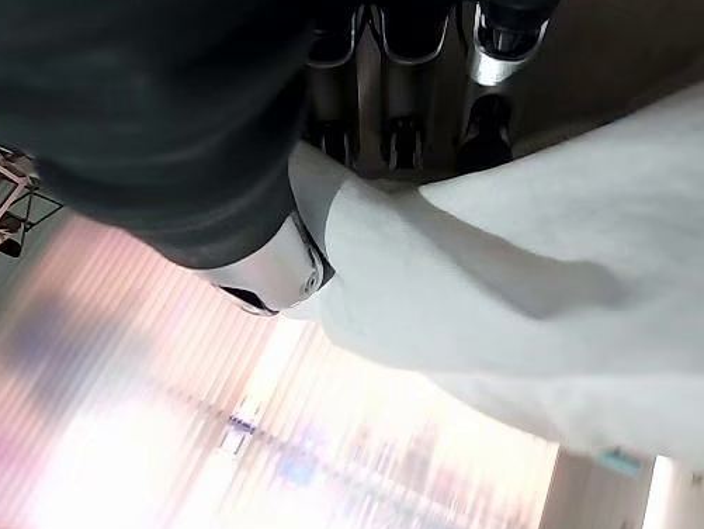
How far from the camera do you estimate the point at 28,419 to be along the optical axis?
1.714 meters

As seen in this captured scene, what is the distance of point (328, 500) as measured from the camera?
4.938ft

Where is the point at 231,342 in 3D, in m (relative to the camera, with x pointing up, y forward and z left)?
(-0.308, 1.740, 0.478)

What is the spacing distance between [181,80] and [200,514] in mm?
1755

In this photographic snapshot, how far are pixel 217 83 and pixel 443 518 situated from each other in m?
1.630

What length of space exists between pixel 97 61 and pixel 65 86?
12 millimetres

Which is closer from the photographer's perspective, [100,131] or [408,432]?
[100,131]

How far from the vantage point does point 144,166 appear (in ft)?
0.413

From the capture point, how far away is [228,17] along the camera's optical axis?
0.365 feet

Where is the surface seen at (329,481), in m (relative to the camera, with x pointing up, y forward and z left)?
(-0.745, 1.523, 0.078)

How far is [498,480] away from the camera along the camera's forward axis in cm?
147.5

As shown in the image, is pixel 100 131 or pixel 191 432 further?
pixel 191 432

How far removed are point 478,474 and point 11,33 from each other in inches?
65.23

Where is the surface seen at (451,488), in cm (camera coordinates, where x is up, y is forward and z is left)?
(-74.3, 148.0, -33.0)

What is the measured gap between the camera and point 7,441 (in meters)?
1.692

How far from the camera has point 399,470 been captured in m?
1.515

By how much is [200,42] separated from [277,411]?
164.4cm

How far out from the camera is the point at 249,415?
1.631 metres

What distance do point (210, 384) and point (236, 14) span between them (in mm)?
1739

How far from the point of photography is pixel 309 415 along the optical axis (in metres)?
1.608

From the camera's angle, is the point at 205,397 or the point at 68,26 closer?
the point at 68,26
